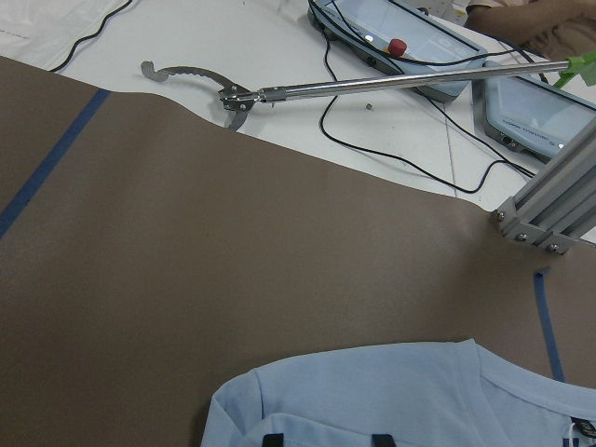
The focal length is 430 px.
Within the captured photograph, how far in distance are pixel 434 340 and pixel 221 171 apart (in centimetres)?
20.5

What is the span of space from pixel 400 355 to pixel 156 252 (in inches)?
6.97

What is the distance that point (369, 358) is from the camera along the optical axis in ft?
0.934

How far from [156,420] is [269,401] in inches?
2.42

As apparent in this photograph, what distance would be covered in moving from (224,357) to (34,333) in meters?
0.104

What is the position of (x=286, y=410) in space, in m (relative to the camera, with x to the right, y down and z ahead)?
(-0.007, 0.106, 0.250)

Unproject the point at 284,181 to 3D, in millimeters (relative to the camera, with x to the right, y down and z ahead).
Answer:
(-12, -37, 360)

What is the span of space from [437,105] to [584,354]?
481 millimetres

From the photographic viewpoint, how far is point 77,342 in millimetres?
239

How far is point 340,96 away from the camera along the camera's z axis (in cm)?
65.5

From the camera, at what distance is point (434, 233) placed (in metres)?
0.374

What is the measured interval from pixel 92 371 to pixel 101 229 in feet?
0.308

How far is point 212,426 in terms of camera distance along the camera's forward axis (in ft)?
0.756

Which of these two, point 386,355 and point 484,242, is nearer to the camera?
point 386,355

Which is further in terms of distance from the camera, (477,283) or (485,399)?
(477,283)

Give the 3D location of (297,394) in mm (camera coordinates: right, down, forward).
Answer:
(-1, 100, 257)

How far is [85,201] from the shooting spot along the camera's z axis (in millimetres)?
294

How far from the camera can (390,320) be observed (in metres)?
0.307

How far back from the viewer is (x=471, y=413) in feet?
0.925

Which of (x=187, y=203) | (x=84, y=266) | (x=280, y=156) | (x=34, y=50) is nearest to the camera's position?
(x=84, y=266)

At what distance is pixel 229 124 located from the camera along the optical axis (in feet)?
1.782

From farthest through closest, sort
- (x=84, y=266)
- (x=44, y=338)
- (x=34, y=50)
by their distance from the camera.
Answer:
(x=34, y=50)
(x=84, y=266)
(x=44, y=338)

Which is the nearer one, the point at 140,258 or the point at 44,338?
the point at 44,338
